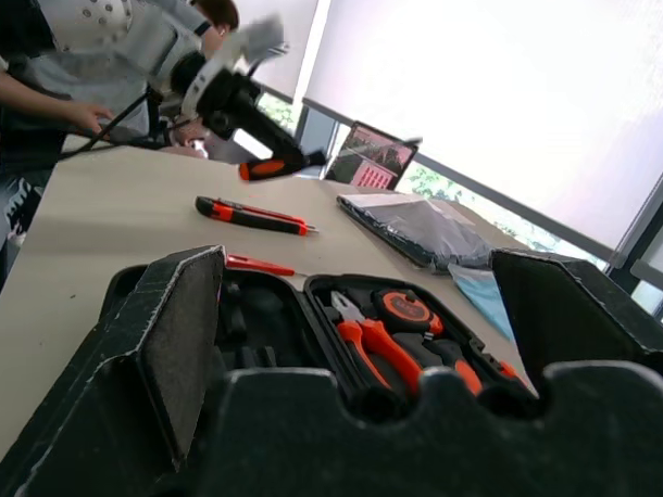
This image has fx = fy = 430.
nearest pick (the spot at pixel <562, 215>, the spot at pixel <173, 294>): the spot at pixel <173, 294>
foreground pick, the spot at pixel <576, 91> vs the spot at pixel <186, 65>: the spot at pixel <186, 65>
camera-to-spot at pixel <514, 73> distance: 96.1cm
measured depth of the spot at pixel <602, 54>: 82.7cm
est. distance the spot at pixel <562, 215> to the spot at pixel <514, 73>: 34.7cm
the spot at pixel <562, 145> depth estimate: 87.3cm
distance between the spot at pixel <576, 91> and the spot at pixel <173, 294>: 100.2cm
